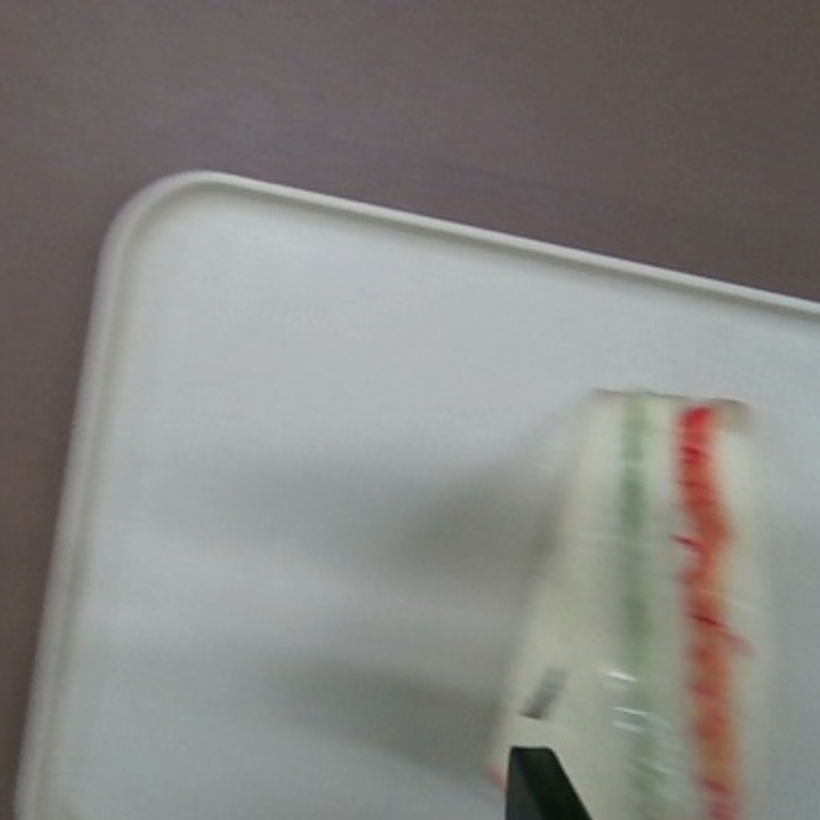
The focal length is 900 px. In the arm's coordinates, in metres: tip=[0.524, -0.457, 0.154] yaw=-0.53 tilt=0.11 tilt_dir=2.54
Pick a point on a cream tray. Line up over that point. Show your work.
Cream tray: pixel (268, 487)
Spot straight below the gripper: (326, 553)
Offset right in the image ≈ -0.019 m
Offset up in the image ≈ 0.023 m
Image right, in the arm's axes = (cos(yaw), sin(yaw)) = (cos(-0.53), sin(-0.53)) = (0.863, -0.506)
Image up, in the arm's axes = (-sin(yaw), cos(yaw)) = (0.506, 0.863)
Move = offset right × image right + offset up × image up = -0.019 × (0.863, -0.506) + 0.023 × (0.506, 0.863) = (-0.005, 0.029) m
Goal = tip + move = (0.524, -0.457) + (-0.005, 0.029) = (0.519, -0.428) m
Distance to move = √((-0.005)² + 0.029²) = 0.029 m
Lined up to begin with (within 0.02 m)? 0.029 ≥ 0.02, so no
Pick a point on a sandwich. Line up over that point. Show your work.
Sandwich: pixel (657, 625)
Spot straight below the gripper: (326, 553)
Offset right in the image ≈ 0.114 m
Offset up in the image ≈ -0.024 m
Image right, in the arm's axes = (cos(yaw), sin(yaw)) = (cos(-0.53), sin(-0.53)) = (0.863, -0.506)
Image up, in the arm's axes = (-sin(yaw), cos(yaw)) = (0.506, 0.863)
Move = offset right × image right + offset up × image up = 0.114 × (0.863, -0.506) + (-0.024) × (0.506, 0.863) = (0.086, -0.078) m
Goal = tip + move = (0.524, -0.457) + (0.086, -0.078) = (0.610, -0.535) m
Distance to move = √(0.086² + (-0.078)²) = 0.116 m
Lined up to begin with (within 0.02 m)? 0.116 ≥ 0.02, so no
